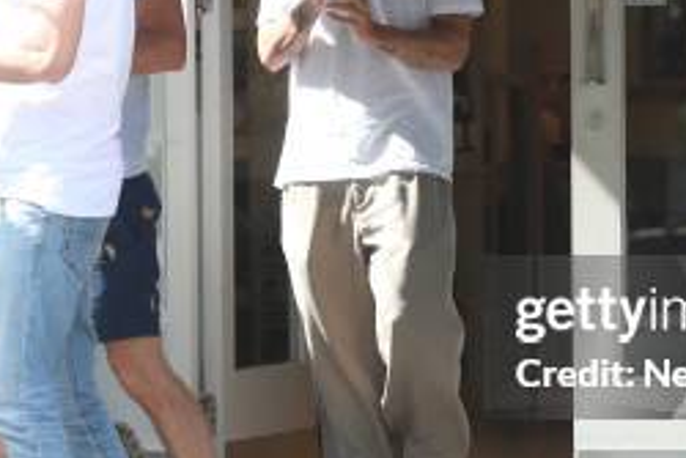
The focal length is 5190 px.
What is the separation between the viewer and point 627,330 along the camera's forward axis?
515 inches

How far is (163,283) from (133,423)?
0.39m

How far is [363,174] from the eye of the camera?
40.9 feet

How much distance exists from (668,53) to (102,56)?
3.00m

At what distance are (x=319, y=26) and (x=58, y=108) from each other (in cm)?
220

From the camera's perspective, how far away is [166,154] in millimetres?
12932

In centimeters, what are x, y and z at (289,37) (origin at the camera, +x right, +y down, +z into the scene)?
(-13, -45, 1227)

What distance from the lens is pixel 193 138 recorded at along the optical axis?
1294cm

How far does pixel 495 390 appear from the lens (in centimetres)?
1574

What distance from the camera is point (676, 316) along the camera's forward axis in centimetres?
1318

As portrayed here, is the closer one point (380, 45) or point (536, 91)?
point (380, 45)

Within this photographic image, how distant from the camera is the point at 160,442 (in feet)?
39.7

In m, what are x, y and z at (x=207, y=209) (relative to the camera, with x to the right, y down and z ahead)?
(-0.34, -0.05, 12.98)

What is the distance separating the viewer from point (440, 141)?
1253cm

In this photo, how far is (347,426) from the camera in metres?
12.7

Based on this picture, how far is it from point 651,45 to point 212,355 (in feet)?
4.44

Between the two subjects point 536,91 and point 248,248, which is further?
point 536,91

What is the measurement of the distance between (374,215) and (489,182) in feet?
19.9

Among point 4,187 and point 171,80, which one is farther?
point 171,80

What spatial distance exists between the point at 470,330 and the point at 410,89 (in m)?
5.01

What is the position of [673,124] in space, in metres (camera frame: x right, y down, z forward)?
(0.84, -0.26, 13.14)

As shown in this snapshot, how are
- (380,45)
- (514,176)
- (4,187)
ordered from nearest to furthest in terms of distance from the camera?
(4,187) < (380,45) < (514,176)

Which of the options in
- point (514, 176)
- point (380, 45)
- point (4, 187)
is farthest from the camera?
point (514, 176)
